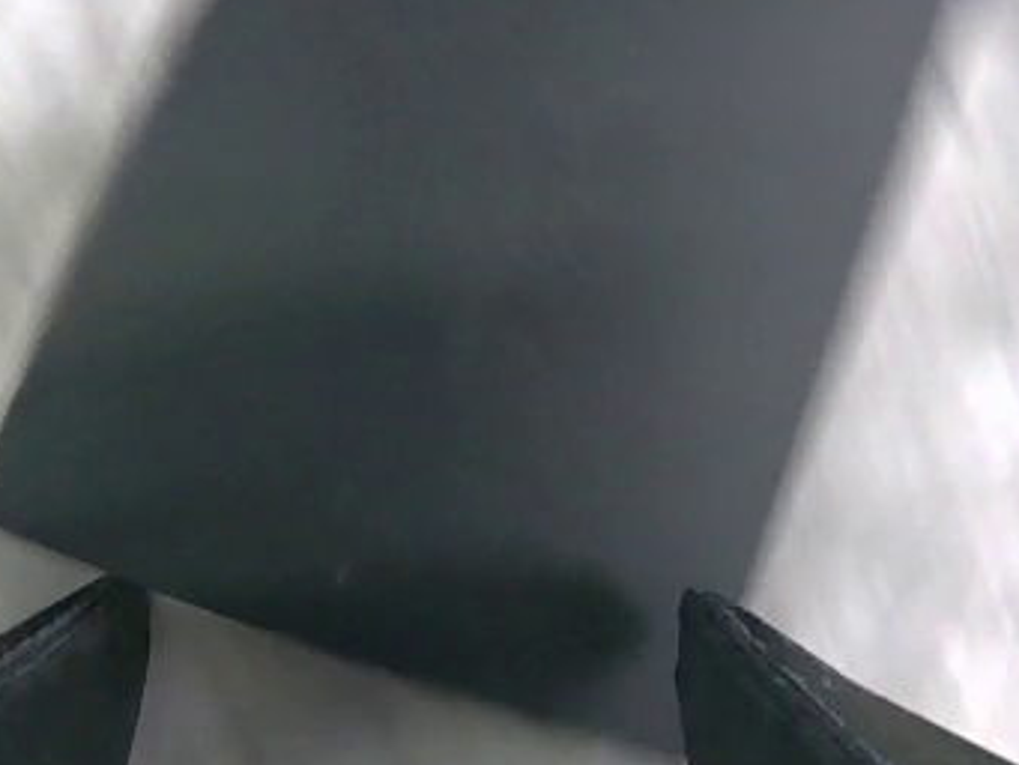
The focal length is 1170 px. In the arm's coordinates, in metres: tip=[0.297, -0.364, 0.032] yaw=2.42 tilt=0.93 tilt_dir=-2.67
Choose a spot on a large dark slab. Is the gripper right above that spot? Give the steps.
Large dark slab: pixel (419, 375)
Spot straight below the gripper: (356, 591)
Offset right in the image ≈ 0.009 m
Offset up in the image ≈ 0.031 m
Image right, in the arm's axes = (cos(yaw), sin(yaw)) = (cos(2.42), sin(2.42)) = (-0.751, 0.661)
Image up, in the arm's axes = (-sin(yaw), cos(yaw)) = (-0.661, -0.751)
Move = offset right * image right + offset up * image up = 0.009 * (-0.751, 0.661) + 0.031 * (-0.661, -0.751) = (-0.027, -0.017) m
New position = tip + move = (0.297, -0.364) + (-0.027, -0.017) = (0.270, -0.381) m
Distance to move = sqrt((-0.027)^2 + (-0.017)^2) = 0.032 m
Lined up (within 0.02 m)? 0.032 >= 0.02, so no
